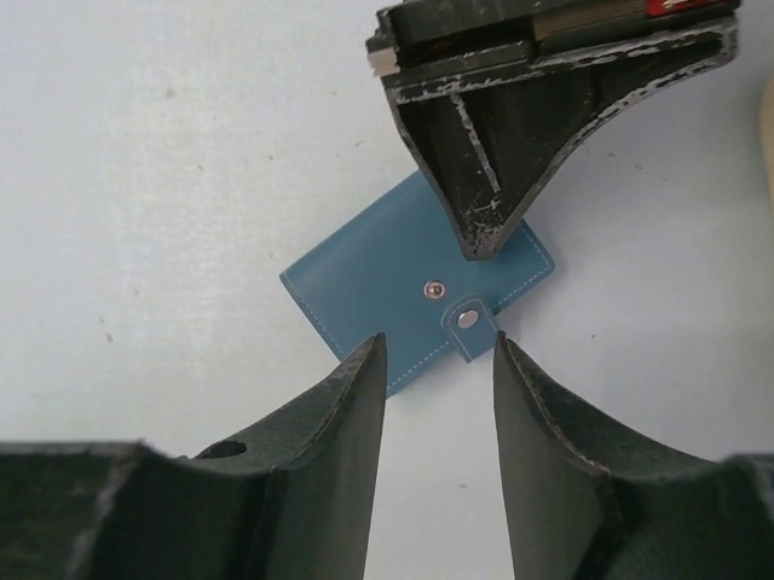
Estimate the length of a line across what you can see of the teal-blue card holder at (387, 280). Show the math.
Physical size ≈ 8.2 cm
Edge pixels: (368, 207), (480, 355)
Apparent size = √((480 - 368)² + (355 - 207)²) = 186 px
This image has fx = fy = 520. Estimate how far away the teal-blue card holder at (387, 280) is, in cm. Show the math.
Distance from the camera = focal length × physical size / apparent size = 520 × 8.2 / 186 = 22.9 cm
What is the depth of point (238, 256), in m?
0.25
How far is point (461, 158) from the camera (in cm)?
18.6
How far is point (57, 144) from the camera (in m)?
0.24
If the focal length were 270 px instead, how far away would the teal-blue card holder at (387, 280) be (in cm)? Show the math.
Distance from the camera = focal length × physical size / apparent size = 270 × 8.2 / 186 = 11.9 cm
